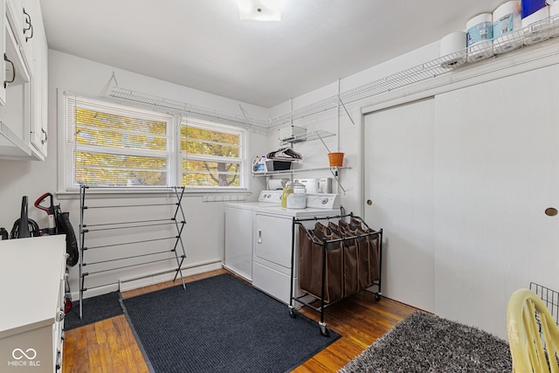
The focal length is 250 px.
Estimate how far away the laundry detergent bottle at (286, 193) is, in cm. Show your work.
Endpoints: (292, 181), (281, 206)
True size ≈ 30.7 cm
Size in the image = √((292 - 281)² + (206 - 181)²) = 27 px
Distance = focal length · true size / size in the image = 250 · 30.7 / 27 = 284.3 cm
